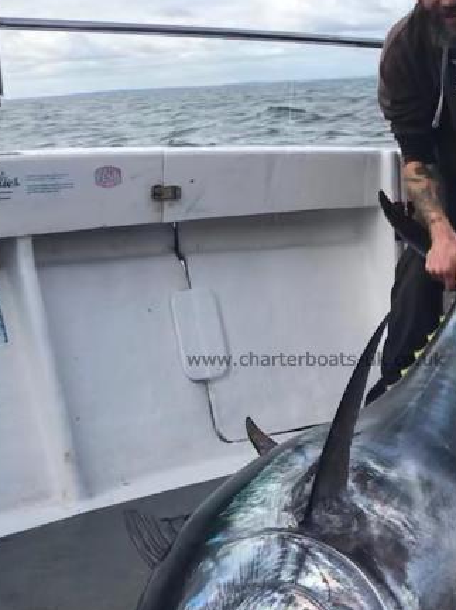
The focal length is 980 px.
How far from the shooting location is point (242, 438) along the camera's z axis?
327 cm

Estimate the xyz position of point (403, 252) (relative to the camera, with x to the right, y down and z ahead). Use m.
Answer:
(0.60, -0.18, 3.36)

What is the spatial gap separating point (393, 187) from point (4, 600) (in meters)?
1.96

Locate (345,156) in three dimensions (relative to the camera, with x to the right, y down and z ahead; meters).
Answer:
(0.41, -0.52, 3.47)

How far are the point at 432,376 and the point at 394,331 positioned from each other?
84 cm

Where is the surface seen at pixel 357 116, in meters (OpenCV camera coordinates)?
(1.05, -1.51, 7.93)

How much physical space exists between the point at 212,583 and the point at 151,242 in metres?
1.98

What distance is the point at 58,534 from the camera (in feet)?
9.05

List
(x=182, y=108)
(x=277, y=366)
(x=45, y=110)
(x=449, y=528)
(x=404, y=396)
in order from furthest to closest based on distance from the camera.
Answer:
(x=45, y=110)
(x=182, y=108)
(x=277, y=366)
(x=404, y=396)
(x=449, y=528)

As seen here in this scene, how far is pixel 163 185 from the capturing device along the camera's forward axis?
319cm

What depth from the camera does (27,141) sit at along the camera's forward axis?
9.57 m

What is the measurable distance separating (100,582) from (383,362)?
1129 millimetres

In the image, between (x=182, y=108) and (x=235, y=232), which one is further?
(x=182, y=108)

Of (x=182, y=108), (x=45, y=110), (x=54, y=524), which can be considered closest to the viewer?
(x=54, y=524)

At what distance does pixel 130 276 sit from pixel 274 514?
1.76 metres

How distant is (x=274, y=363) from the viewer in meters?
3.42

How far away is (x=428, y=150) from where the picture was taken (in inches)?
119

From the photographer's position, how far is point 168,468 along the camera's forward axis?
3.14m

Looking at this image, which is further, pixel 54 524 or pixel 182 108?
pixel 182 108

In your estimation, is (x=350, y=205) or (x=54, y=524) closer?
(x=54, y=524)

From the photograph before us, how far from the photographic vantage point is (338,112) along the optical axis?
8.67m

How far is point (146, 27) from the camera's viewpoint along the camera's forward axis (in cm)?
340

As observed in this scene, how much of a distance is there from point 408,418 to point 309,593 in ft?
2.35
